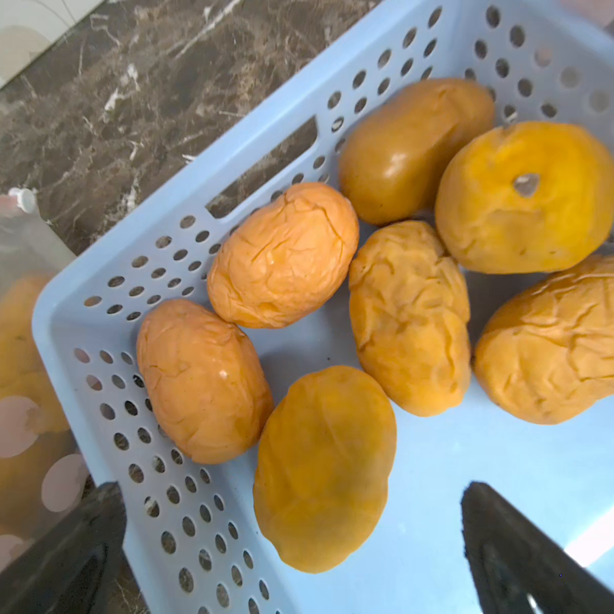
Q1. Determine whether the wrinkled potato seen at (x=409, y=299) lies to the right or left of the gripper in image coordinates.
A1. Right

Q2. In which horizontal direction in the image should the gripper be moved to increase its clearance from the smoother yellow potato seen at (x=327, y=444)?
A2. Left

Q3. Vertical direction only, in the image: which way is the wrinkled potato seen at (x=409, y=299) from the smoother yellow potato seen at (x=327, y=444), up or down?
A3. Up

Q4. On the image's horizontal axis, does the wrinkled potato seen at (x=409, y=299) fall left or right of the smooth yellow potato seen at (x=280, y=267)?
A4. Right

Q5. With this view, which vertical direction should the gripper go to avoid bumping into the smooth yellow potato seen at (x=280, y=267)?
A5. Down

